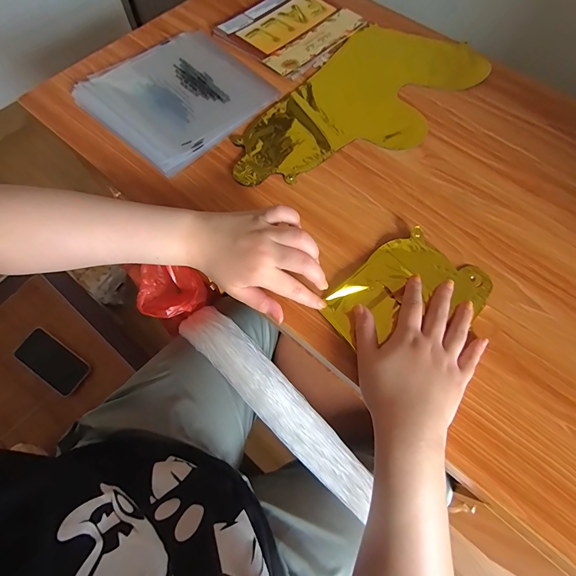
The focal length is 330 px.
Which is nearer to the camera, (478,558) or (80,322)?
(80,322)

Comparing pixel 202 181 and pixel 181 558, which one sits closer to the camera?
pixel 181 558

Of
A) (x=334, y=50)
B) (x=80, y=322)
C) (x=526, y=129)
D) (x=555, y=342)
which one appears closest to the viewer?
(x=555, y=342)

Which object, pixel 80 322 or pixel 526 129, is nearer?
pixel 526 129

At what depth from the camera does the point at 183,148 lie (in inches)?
17.06

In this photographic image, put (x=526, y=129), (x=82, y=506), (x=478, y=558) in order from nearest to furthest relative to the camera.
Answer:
(x=82, y=506) < (x=526, y=129) < (x=478, y=558)

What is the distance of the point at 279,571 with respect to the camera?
0.411 metres

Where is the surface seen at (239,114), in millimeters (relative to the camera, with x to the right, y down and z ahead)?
(-67, -242, 461)

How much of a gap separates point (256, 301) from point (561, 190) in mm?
421

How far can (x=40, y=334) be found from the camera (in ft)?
2.169

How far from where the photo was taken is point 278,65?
496 millimetres

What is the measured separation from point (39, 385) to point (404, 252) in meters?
0.704

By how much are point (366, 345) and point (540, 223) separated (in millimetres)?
283

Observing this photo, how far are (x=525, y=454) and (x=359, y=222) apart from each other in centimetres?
28.8

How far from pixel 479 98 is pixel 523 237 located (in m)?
0.238

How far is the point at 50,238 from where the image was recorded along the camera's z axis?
0.302 meters

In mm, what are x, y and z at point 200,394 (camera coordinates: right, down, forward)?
(-136, 166, 513)

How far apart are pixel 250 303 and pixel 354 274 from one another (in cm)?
12.3

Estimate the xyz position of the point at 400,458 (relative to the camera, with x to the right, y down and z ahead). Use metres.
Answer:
(0.090, 0.137, 0.264)

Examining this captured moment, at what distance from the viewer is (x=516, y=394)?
32.8 cm

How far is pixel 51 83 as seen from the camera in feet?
1.523

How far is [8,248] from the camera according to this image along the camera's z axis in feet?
0.967

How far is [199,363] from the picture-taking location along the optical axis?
535 mm
